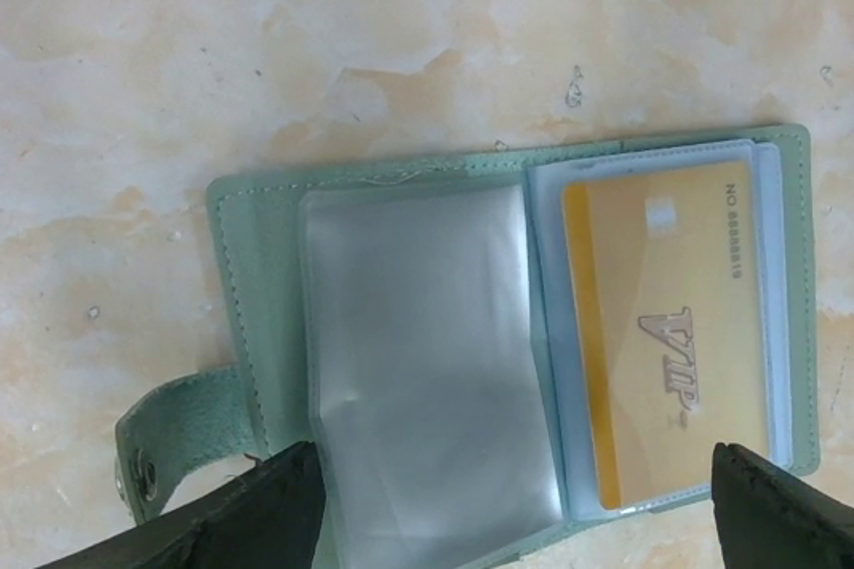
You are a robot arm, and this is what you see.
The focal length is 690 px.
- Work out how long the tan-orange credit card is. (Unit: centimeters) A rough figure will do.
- approximately 9 centimetres
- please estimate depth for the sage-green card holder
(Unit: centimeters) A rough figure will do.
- approximately 16 centimetres
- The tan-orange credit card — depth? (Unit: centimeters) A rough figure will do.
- approximately 18 centimetres
